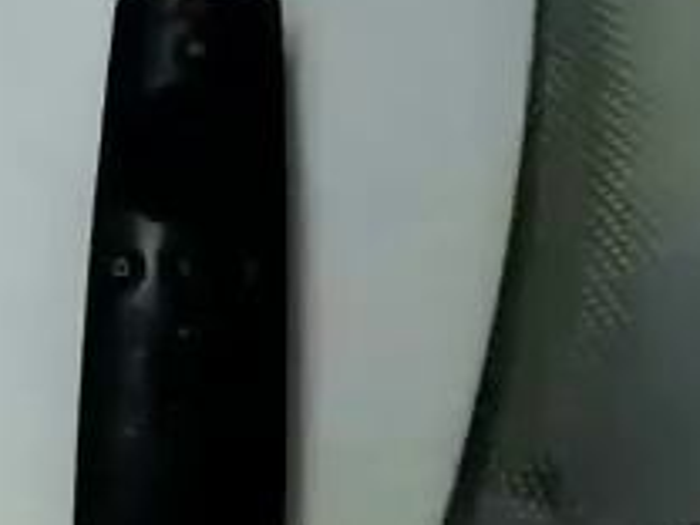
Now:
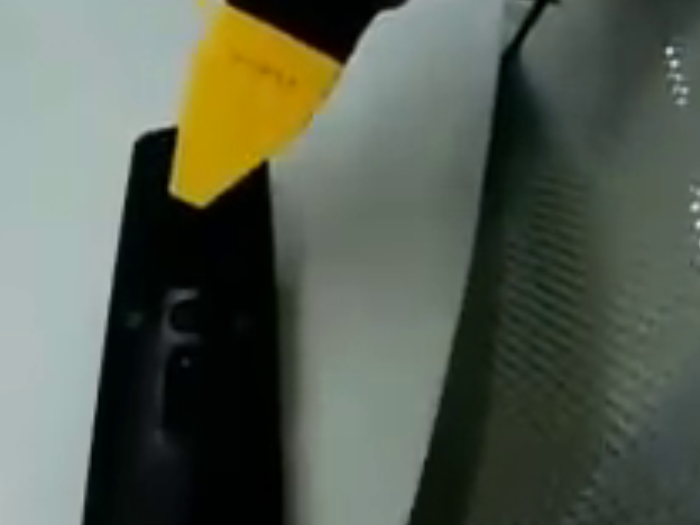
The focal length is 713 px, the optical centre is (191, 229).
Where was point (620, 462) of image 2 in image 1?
[674, 400]
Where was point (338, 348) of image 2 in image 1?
[384, 253]
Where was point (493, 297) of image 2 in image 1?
[544, 167]
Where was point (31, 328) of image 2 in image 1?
[37, 257]
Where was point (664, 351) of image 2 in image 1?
out of view
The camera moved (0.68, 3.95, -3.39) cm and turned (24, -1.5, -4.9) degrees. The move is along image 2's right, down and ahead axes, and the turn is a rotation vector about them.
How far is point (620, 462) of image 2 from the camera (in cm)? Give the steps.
In image 1: (674, 400)
Lens distortion: too large to triangulate
Estimated depth ≈ 12.4 cm
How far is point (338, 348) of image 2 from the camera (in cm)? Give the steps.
In image 1: (384, 253)
Lens distortion: small
With the camera's turn undone = (384, 253) rotated by (-24, 1.5, 4.9) degrees = (411, 597)
Shift in y = 597 - 348 = 249 px
Pixels from centre = 597 - 229 = 368 px
Depth = (focal length * move down - pixels from centre * move ahead) / shift = (713 * 3.95 - 368 * (-3.39)) / 249 = (2816.35 - (-1247.52)) / 249 = 4063.87 / 249 = 16.3 cm
